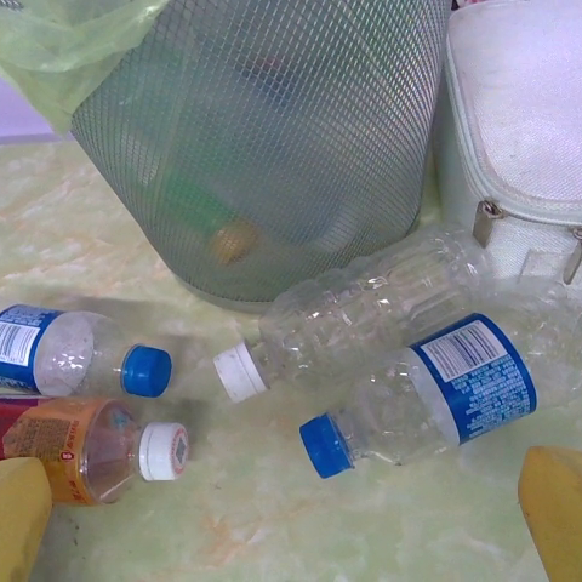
Input: To fill a windowsill from end to end, which would you need a smaller number of, the blue-capped bottle near <521, 354> or the blue cap near <323, 439>?
Output: The blue-capped bottle
Input: If only a small saucer is free to put one down on, which would fit on it less easily, the blue-capped bottle near <521, 354> or the blue cap near <323, 439>?
Output: The blue-capped bottle
Input: To nest the blue cap near <323, 439> onto the blue-capped bottle near <521, 354>, which horizontal direction must the blue cap near <323, 439> move as the camera sees it: right or left?
Output: Right
Input: From the camera's view, does putting your hand on the left side of the blue-capped bottle near <521, 354> and pushing move the blue-capped bottle near <521, 354> toward the blue cap near <323, 439>?
Output: No
